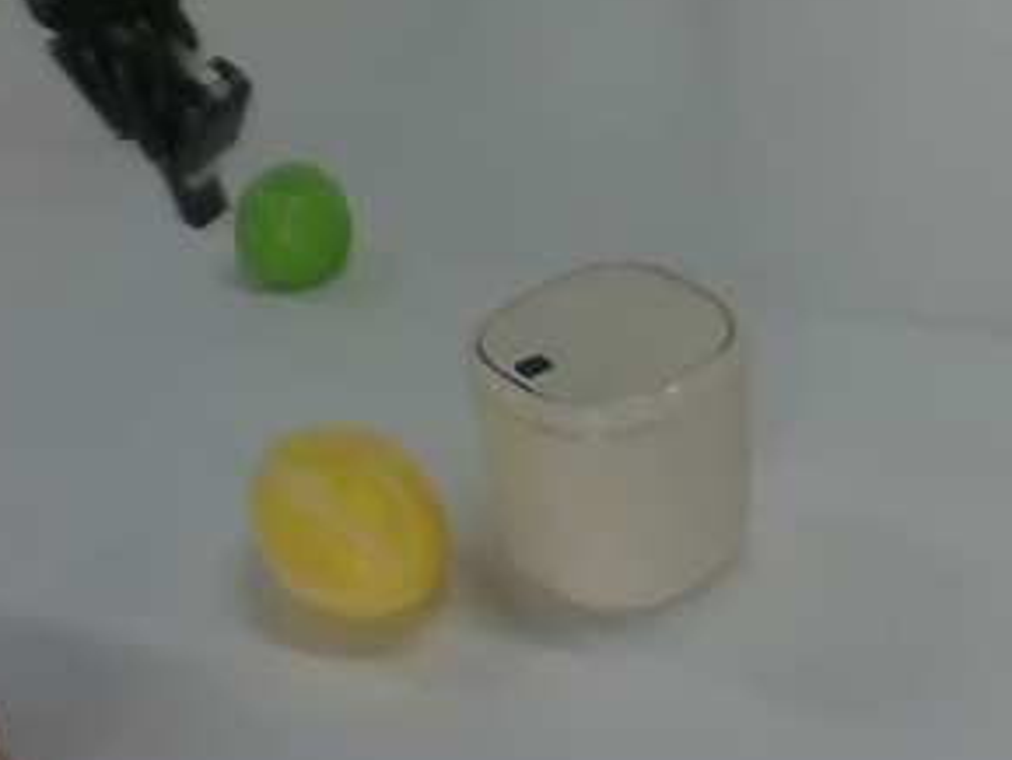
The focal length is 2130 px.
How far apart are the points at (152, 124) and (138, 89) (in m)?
0.02
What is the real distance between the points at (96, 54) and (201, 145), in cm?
6.3
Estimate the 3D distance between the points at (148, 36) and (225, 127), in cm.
5.5
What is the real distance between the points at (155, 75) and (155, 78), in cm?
0.3
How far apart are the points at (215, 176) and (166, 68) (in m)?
0.08
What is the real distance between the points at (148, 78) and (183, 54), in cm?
2.5
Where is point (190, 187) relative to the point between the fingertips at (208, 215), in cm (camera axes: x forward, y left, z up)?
-2.3, 0.6, 1.1
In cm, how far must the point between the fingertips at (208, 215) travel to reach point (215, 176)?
2.8
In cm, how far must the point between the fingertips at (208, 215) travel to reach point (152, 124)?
7.4
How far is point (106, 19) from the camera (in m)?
0.89
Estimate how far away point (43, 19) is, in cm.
89.9
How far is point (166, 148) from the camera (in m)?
0.96
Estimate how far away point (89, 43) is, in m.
0.94
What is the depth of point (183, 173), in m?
0.97
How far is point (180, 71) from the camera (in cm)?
91.3
